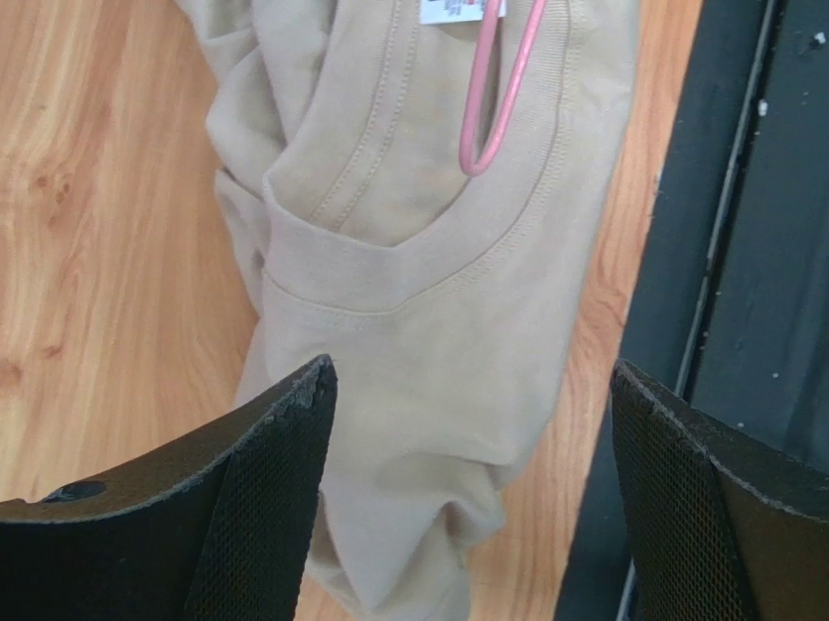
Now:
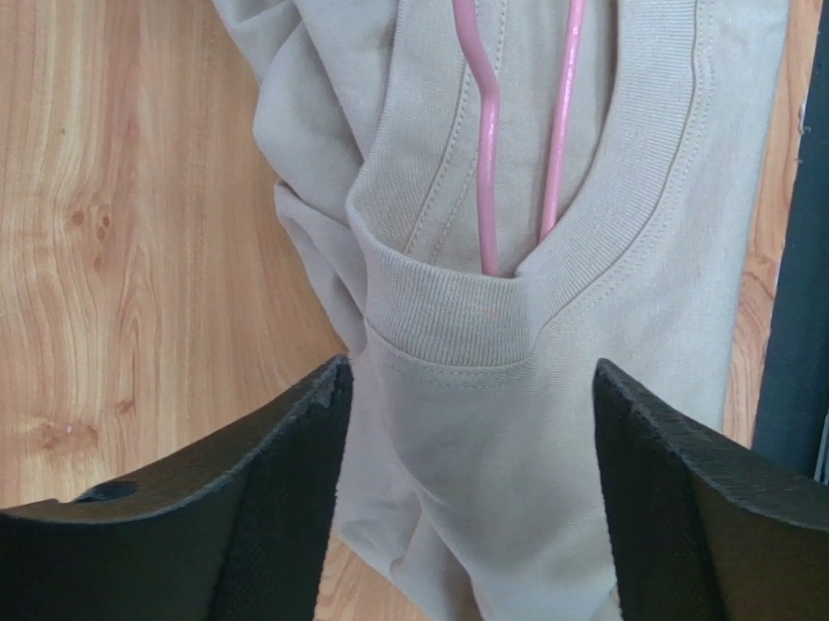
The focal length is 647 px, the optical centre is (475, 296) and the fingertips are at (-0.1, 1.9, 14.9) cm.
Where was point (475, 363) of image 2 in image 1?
[348, 309]
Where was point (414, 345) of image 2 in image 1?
[299, 288]
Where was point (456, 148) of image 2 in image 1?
[362, 151]
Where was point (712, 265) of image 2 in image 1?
[556, 270]
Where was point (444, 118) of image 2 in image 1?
[356, 127]
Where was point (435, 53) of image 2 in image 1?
[354, 76]
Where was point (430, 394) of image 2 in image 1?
[307, 328]
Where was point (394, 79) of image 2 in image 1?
[319, 92]
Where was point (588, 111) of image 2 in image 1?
[471, 137]
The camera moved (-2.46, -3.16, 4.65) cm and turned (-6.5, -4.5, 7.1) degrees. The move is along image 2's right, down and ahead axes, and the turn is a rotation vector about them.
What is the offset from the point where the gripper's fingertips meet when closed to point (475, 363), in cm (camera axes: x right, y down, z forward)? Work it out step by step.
Same point in image 1: (348, 309)
Lens distortion: small
Without the rotation = (348, 309) rotated by (6.5, 4.5, -7.1) degrees = (398, 248)
Parallax in y = 248 - 363 = -115 px
Pixels from centre = 248 - 296 = -48 px
Depth = (focal length × move down - pixels from centre × move ahead) / parallax = (647 × (-3.16) - (-48) × 4.65) / (-115) = (-2044.52 - (-223.2)) / (-115) = -1821.32 / (-115) = 15.8 cm
Right of the camera = (x - centre x) × depth / focal length = (475 - 475) × 15.8 / 647 = 0.0 cm
Down from the camera = (y - centre y) × depth / focal length = (363 - 296) × 15.8 / 647 = 1.6 cm
From the fingertips = (right, down, depth) - fingertips = (0.0, 1.6, 15.8) - (-0.1, 1.9, 14.9) = (0.1, -0.3, 0.9) cm
Between the fingers? maybe
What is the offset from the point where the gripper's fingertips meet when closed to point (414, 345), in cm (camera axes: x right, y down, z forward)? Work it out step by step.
Same point in image 1: (299, 288)
Lens distortion: small
Without the rotation = (299, 288) rotated by (6.5, 4.5, -7.1) degrees = (347, 234)
Parallax in y = 234 - 345 = -111 px
Pixels from centre = 234 - 296 = -62 px
Depth = (focal length × move down - pixels from centre × move ahead) / parallax = (647 × (-3.16) - (-62) × 4.65) / (-111) = (-2044.52 - (-288.3)) / (-111) = -1756.22 / (-111) = 15.8 cm
Right of the camera = (x - centre x) × depth / focal length = (414 - 475) × 15.8 / 647 = -1.5 cm
Down from the camera = (y - centre y) × depth / focal length = (345 - 296) × 15.8 / 647 = 1.2 cm
From the fingertips = (right, down, depth) - fingertips = (-1.5, 1.2, 15.8) - (-0.1, 1.9, 14.9) = (-1.4, -0.7, 0.9) cm
Between the fingers? maybe
